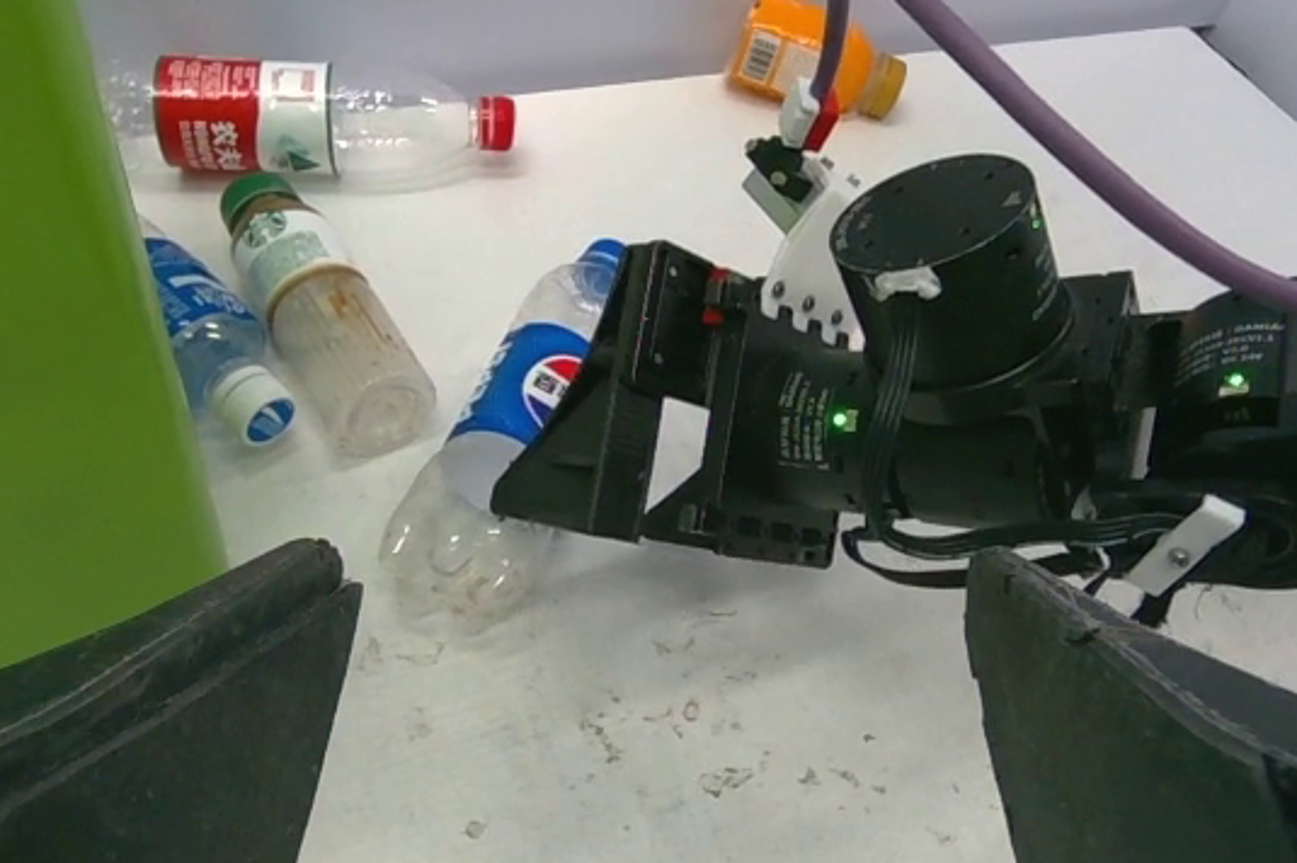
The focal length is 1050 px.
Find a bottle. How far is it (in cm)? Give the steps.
Location: (362, 376)
Edges: (273, 340), (366, 284)
Apparent size = sqrt((366 - 273)**2 + (340 - 284)**2) = 109 px
True size ~ 5.1 cm
Depth = focal length * true size / apparent size = 1050 * 5.1 / 109 = 49.1 cm
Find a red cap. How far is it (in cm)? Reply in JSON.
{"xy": [498, 110], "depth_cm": 61.3}
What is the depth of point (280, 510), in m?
0.476
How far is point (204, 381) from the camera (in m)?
0.465
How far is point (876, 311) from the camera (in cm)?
28.5
